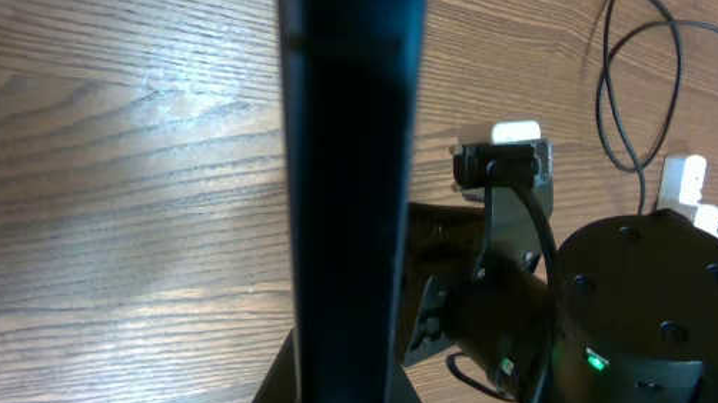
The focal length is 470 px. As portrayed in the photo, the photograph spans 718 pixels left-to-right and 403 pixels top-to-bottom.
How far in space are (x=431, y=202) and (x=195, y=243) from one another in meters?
0.19

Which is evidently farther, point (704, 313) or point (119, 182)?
point (119, 182)

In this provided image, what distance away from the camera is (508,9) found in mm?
388

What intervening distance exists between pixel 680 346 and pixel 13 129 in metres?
0.29

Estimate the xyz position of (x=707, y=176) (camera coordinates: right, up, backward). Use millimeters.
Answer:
(482, 35, -647)

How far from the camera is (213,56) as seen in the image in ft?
0.88

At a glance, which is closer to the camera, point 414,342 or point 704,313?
point 704,313

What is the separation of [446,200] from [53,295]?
0.927ft

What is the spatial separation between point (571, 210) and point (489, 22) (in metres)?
0.22

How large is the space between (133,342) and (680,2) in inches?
25.42

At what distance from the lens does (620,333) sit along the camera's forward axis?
0.14 metres

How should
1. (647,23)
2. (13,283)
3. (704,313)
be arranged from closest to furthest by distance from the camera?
1. (704,313)
2. (13,283)
3. (647,23)

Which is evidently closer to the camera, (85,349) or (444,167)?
(85,349)

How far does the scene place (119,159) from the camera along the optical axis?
252mm

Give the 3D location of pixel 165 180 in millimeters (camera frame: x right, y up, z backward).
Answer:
(-113, 12, -267)

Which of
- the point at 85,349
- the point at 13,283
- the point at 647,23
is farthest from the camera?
the point at 647,23

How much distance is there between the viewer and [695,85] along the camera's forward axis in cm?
58.4

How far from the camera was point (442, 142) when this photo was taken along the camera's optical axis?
0.38 meters

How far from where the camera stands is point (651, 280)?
148 mm

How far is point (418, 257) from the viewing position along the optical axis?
23.5 centimetres

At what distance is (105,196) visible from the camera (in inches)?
9.93

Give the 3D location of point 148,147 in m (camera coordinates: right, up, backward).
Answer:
(-0.119, 0.030, -0.259)

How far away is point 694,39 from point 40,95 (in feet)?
2.22
